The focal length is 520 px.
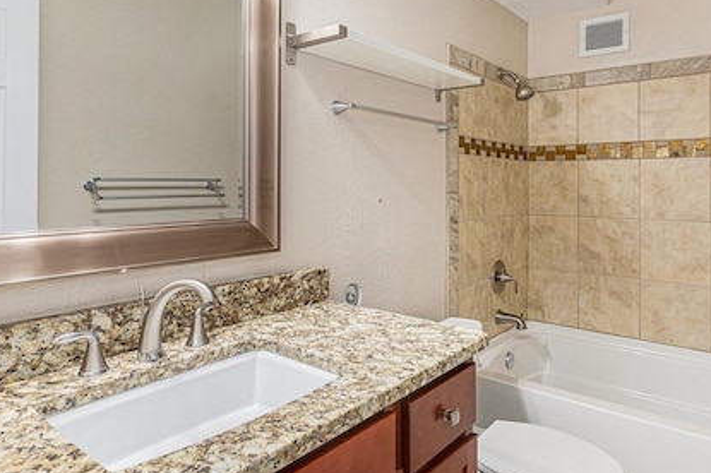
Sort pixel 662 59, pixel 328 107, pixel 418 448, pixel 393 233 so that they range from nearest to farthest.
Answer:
pixel 418 448 → pixel 328 107 → pixel 393 233 → pixel 662 59

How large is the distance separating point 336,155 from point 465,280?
967 millimetres

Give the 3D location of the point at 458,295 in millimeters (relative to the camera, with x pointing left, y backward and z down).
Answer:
(-464, -2292, 257)

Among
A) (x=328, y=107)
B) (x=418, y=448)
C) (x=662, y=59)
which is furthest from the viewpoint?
(x=662, y=59)

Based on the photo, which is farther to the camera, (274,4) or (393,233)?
(393,233)

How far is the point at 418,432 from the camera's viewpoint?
3.53 ft

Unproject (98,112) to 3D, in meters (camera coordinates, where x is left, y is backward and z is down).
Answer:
(0.57, -1.19, -0.28)

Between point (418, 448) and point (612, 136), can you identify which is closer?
point (418, 448)

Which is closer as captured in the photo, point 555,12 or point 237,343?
point 237,343

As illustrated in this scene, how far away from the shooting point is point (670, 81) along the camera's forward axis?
7.61ft

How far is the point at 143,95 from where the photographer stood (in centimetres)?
126

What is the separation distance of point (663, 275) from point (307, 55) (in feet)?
6.63

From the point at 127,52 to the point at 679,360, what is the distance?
256 cm

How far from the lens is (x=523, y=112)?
277 cm

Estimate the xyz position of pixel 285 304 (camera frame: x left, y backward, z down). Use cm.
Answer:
(19, -151, 19)

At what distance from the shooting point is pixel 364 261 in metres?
1.84

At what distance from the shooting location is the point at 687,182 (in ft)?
7.61

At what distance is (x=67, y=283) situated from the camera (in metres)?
1.15

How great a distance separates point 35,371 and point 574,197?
96.6 inches

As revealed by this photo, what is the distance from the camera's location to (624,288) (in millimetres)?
2561

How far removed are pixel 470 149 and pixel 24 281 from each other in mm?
1794

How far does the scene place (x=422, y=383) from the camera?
1.05 metres

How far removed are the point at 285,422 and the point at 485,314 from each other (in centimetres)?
180
